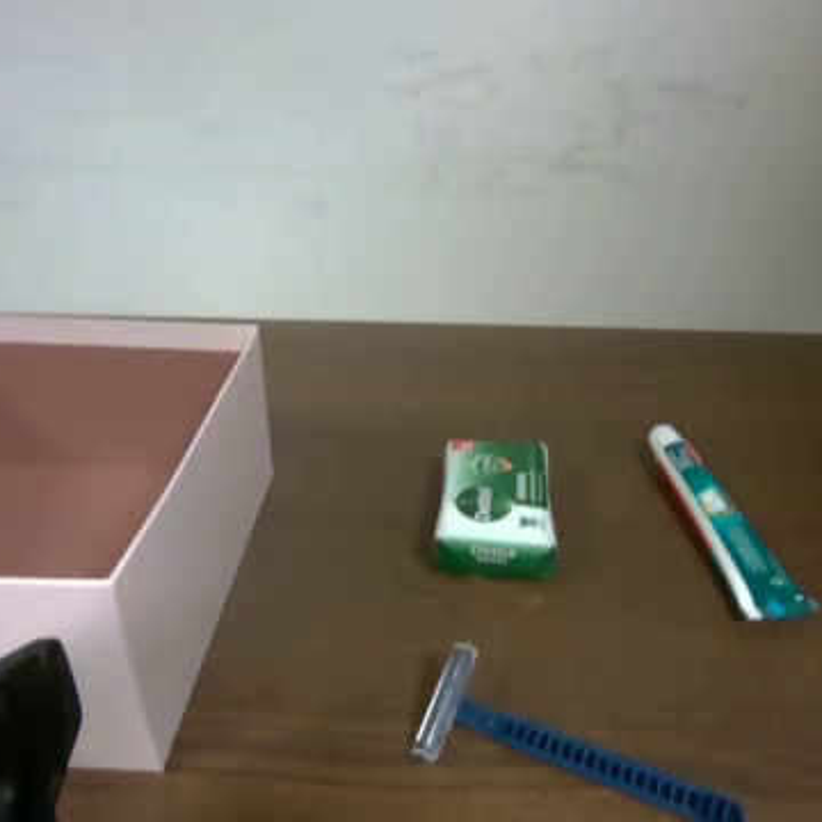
what correction lines the end effector up with the blue razor? horizontal and vertical Answer: The move is 0.038m to the right and 0.154m down.
How far does the hand have to reach forward to get level with the green soap pack? Answer: That'd be 0.223m.
What lateral correction lines the TCP up with the toothpaste tube seen at (766, 594)? Answer: Should be 0.151m to the right.
How should I move, left or right, to get my gripper in line with the green soap pack? Answer: Should be right.
